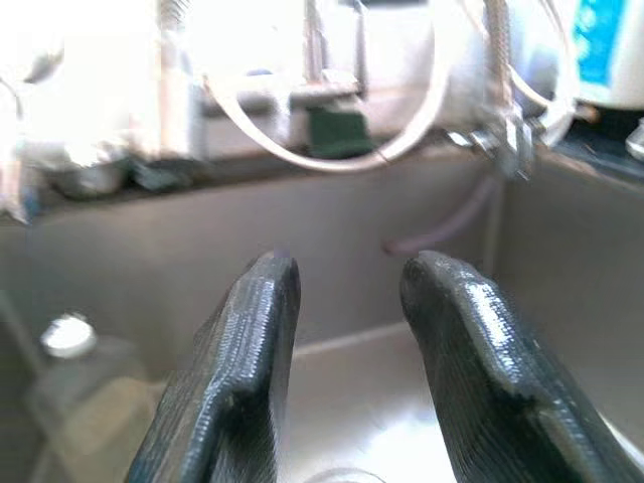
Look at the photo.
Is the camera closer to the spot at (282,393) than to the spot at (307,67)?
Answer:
Yes.
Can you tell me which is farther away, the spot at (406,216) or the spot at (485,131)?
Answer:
The spot at (406,216).
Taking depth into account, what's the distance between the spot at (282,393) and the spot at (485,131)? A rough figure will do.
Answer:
11 in.
